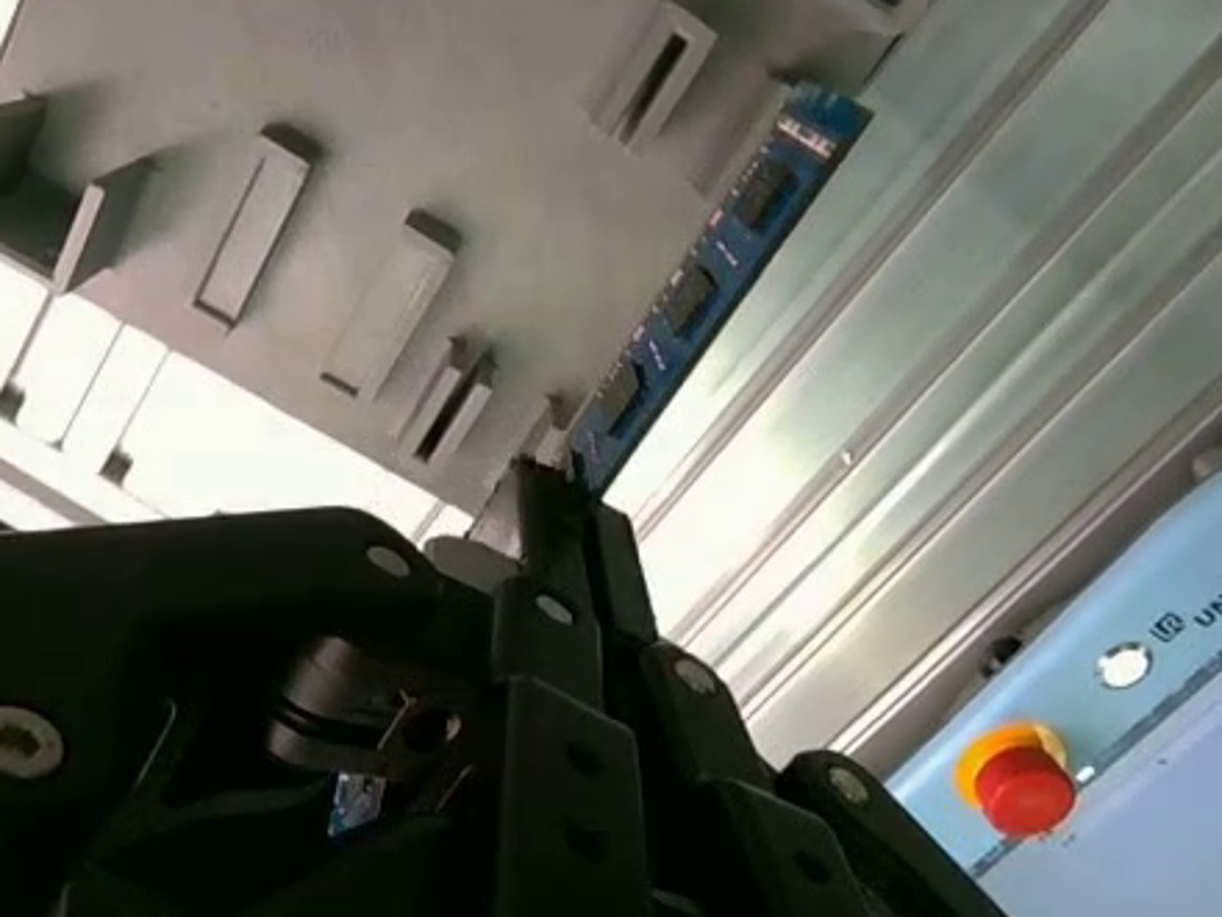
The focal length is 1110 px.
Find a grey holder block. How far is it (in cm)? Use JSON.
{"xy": [59, 229], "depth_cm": 31.3}
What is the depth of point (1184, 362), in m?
0.341
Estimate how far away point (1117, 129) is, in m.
0.308
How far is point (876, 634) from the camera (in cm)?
39.5
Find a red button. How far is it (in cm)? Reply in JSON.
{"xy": [1023, 785], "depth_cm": 35.2}
